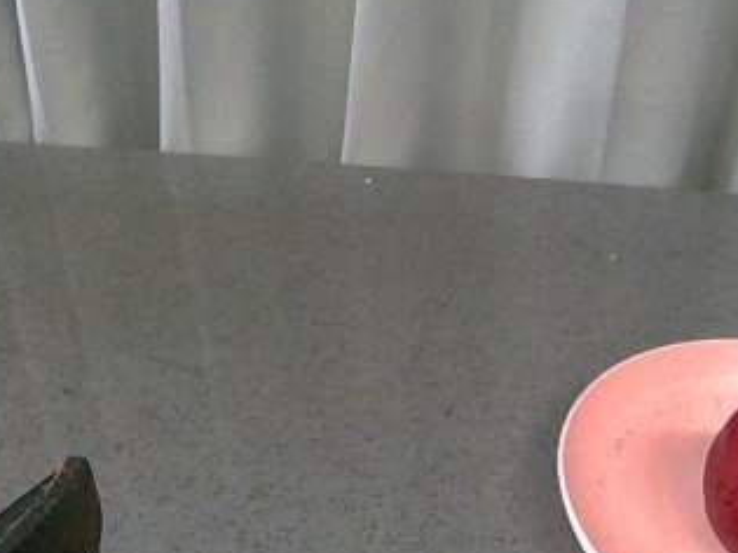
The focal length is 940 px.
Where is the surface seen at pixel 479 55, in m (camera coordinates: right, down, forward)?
(0.084, -0.169, 0.719)

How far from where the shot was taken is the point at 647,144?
0.721 meters

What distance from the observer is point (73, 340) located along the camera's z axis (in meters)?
0.547

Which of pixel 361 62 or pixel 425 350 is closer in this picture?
pixel 425 350

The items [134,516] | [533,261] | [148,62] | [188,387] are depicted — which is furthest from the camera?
[148,62]

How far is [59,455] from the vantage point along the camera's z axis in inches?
18.05

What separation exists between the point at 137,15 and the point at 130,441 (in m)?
0.401

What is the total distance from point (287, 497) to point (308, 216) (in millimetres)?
294

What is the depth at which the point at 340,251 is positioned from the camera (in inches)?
25.21

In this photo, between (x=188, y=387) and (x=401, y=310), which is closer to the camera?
(x=188, y=387)

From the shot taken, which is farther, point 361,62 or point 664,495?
point 361,62

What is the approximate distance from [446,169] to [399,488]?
38.4cm

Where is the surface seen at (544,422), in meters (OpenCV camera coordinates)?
(0.091, 0.076, 0.480)

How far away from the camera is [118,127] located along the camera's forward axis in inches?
31.40

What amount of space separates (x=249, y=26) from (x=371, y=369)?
1.060 feet

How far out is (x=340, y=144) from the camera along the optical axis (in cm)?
77.0

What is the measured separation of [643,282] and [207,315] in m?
0.279

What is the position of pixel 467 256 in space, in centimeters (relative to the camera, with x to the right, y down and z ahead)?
(6.6, -1.3, 63.3)

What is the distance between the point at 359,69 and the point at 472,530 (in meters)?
0.403

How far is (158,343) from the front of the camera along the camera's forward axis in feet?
1.786

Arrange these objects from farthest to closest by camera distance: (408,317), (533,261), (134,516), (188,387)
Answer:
(533,261) → (408,317) → (188,387) → (134,516)

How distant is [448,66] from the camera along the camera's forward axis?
72.1 centimetres

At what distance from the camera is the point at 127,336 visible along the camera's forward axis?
552 millimetres
